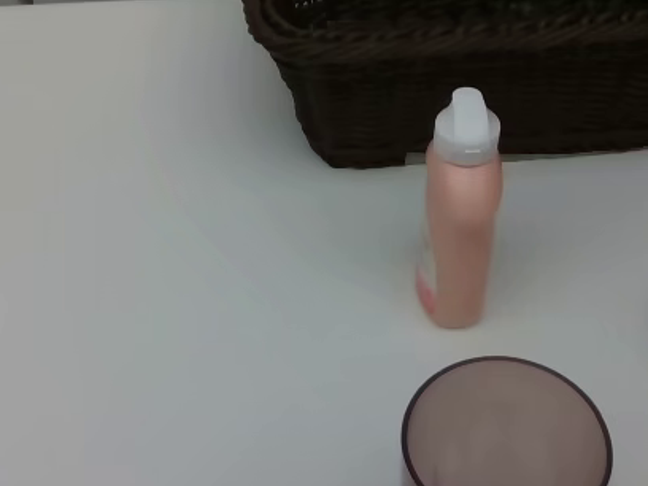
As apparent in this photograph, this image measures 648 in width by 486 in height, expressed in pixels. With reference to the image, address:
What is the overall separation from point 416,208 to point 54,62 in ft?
0.832

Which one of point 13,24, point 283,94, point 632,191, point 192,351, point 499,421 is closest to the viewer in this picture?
point 499,421

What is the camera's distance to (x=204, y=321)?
1.552ft

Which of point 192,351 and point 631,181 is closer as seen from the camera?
point 192,351

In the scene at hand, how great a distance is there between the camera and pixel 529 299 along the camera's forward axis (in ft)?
1.577

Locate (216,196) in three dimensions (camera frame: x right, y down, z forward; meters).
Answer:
(-0.059, -0.026, 0.534)

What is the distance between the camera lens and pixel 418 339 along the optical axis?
1.525ft

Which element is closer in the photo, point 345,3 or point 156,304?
point 156,304

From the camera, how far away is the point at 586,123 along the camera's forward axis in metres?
0.527

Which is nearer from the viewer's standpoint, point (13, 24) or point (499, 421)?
point (499, 421)

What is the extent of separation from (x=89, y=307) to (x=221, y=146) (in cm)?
13.2

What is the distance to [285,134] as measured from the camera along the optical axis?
569mm

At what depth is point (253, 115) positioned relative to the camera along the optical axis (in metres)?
0.581

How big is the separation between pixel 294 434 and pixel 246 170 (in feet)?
0.580

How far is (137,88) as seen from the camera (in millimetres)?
599

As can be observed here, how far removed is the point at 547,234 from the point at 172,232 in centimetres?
19.9

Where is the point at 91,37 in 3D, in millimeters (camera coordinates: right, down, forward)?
(-149, -131, 634)

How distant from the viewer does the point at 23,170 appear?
548mm

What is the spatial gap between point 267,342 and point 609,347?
0.165 m

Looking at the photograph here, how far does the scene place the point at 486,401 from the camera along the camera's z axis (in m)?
0.349

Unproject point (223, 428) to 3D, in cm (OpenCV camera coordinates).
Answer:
(-4.5, 8.3, 43.1)

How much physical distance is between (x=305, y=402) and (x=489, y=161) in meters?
0.137

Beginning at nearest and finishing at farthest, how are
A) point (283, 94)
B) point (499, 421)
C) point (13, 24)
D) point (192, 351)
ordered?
point (499, 421) < point (192, 351) < point (283, 94) < point (13, 24)
